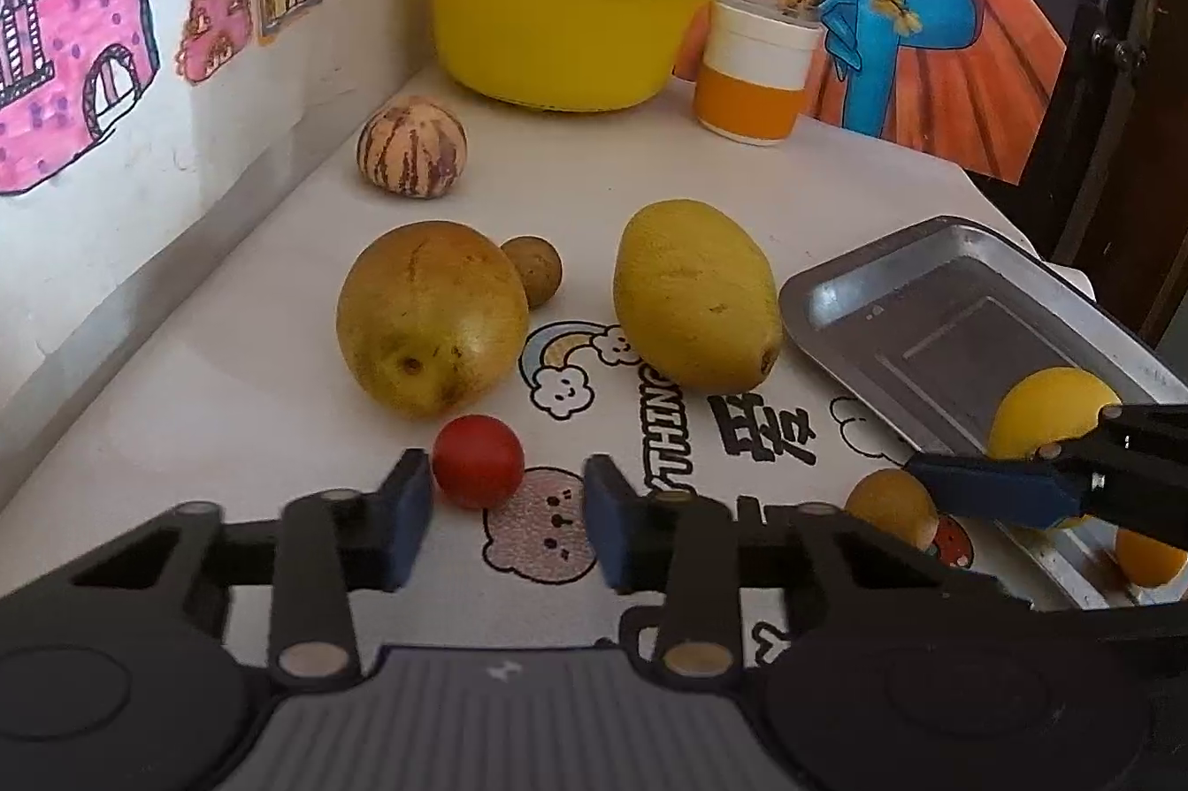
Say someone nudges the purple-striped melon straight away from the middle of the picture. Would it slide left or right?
left
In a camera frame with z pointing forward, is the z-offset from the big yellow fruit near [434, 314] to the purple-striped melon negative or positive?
positive
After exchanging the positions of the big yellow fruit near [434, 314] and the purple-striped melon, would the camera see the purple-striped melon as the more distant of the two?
no
